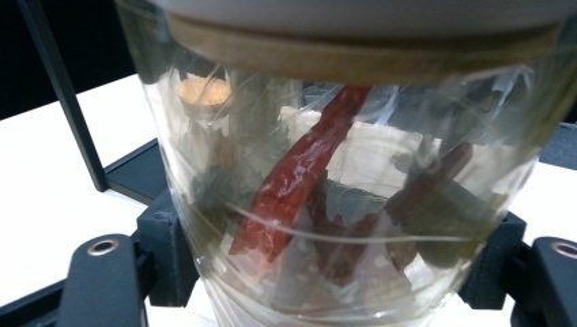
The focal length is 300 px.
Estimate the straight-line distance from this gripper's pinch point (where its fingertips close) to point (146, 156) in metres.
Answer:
0.273

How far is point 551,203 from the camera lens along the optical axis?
0.312 metres

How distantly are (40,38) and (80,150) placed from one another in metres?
0.099

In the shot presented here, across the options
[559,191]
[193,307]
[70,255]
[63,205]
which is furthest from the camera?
[559,191]

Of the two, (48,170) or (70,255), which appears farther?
(48,170)

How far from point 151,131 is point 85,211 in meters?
0.154

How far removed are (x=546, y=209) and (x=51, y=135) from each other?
594mm

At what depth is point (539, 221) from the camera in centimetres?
29.1

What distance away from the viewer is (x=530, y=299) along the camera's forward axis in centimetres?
6.4

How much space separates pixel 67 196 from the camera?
0.296 meters

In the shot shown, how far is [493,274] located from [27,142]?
49.0 cm

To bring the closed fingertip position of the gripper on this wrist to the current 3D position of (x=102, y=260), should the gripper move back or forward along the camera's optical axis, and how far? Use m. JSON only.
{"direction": "back", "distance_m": 0.053}

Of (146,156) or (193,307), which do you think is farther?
(146,156)

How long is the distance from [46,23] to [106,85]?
1.143ft

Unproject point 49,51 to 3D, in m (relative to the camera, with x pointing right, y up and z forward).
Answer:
(-0.180, 0.085, 0.222)

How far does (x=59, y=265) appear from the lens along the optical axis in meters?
0.233

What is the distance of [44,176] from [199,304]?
0.247m

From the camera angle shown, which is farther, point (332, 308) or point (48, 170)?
point (48, 170)

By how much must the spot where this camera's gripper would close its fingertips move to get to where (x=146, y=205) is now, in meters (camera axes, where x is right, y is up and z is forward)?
(-0.148, -0.034, 0.176)

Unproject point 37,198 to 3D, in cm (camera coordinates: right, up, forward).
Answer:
(-25.0, -3.5, 29.3)

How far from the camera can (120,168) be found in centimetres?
31.0

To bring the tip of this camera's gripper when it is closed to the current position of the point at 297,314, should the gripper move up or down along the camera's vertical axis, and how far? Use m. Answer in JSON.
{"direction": "down", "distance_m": 0.027}

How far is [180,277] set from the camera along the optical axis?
0.241 feet

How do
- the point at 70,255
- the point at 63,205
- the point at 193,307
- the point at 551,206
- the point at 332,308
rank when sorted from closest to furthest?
1. the point at 332,308
2. the point at 193,307
3. the point at 70,255
4. the point at 63,205
5. the point at 551,206

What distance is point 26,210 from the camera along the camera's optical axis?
0.279 metres

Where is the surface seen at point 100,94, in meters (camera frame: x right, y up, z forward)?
(-0.320, 0.117, 0.500)

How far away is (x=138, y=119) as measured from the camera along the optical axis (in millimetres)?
434
